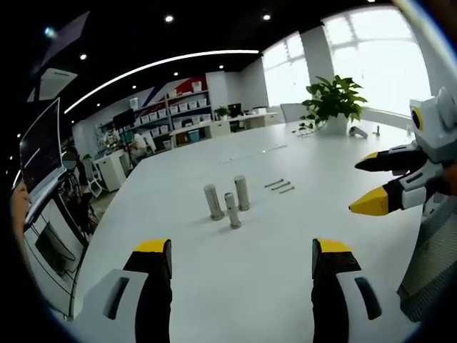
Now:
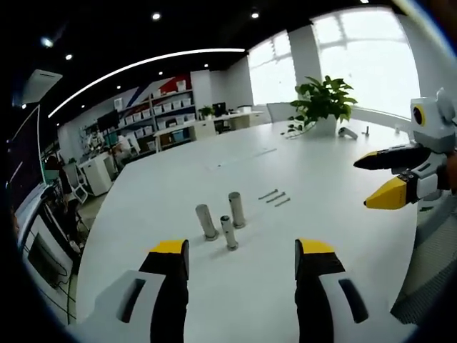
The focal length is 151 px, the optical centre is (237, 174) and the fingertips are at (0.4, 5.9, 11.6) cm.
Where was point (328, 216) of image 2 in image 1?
[331, 205]
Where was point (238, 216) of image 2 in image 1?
[243, 199]
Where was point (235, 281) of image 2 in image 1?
[235, 255]
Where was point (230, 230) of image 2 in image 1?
[234, 209]
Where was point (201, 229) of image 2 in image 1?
[208, 211]
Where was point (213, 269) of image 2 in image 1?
[216, 244]
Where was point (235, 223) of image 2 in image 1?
[240, 206]
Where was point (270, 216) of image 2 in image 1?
[274, 202]
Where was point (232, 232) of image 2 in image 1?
[235, 210]
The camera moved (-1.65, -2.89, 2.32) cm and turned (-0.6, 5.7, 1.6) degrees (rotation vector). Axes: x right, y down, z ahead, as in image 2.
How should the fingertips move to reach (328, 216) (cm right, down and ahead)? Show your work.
Match in image 1: (331, 205)
Lens distortion: too large to triangulate
Estimated depth ≈ 23.7 cm
Right of the camera ≈ 16.9 cm
Down from the camera ≈ 7.7 cm
Offset = (right, down, depth) - fingertips = (16.9, 7.7, 23.7) - (0.4, 5.9, 11.6) = (16.5, 1.8, 12.1) cm
Would the fingertips close on that exact spot? no
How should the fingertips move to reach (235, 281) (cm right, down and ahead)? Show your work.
Match in image 1: (235, 255)
Lens distortion: too large to triangulate
Estimated depth ≈ 16.3 cm
Right of the camera ≈ -0.4 cm
Down from the camera ≈ 14.0 cm
Offset = (right, down, depth) - fingertips = (-0.4, 14.0, 16.3) - (0.4, 5.9, 11.6) = (-0.8, 8.1, 4.7) cm
Would the fingertips close on that exact spot? no
